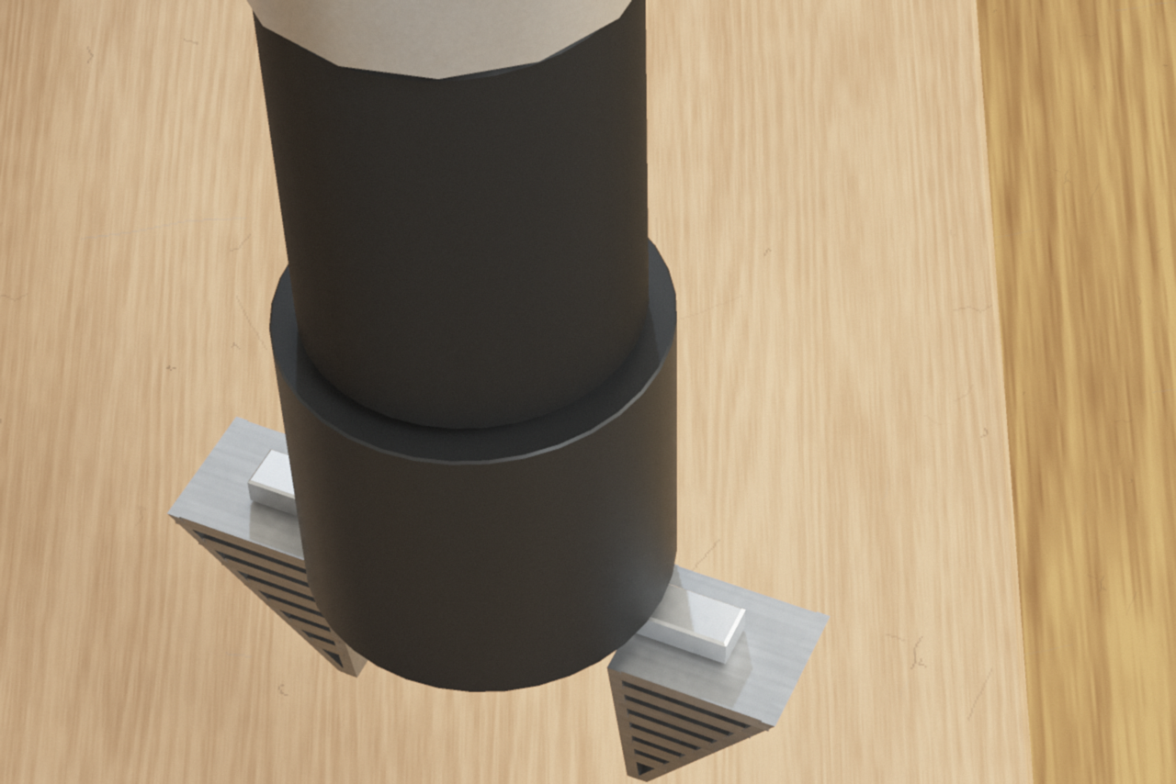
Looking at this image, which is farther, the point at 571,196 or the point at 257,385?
the point at 257,385

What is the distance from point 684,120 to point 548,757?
194 millimetres

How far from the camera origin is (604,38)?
0.409 metres

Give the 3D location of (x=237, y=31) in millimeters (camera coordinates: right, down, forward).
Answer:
(-100, -103, 818)

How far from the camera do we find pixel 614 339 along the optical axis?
0.455m

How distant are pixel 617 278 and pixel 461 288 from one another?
29mm

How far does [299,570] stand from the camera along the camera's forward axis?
532mm

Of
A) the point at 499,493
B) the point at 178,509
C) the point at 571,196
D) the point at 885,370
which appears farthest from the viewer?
the point at 885,370

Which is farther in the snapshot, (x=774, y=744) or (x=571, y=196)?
(x=774, y=744)

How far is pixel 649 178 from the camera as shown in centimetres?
80.0

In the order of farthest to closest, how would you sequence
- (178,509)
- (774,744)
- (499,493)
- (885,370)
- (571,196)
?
(885,370), (774,744), (178,509), (499,493), (571,196)

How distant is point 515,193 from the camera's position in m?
0.418

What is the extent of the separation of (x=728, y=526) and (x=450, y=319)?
1.070 feet

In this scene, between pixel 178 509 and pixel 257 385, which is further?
pixel 257 385

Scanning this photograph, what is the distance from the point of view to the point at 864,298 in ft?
2.572

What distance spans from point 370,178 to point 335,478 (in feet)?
0.229

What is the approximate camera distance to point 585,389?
17.99 inches

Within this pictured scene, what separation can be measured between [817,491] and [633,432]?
297mm

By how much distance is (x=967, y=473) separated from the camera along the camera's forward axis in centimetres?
76.1

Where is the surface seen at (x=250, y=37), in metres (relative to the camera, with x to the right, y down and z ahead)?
(-0.097, -0.102, 0.817)

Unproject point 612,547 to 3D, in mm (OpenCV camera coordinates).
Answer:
(4, 26, 481)

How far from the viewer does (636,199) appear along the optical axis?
0.443 meters

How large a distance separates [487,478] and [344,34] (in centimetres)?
9.0
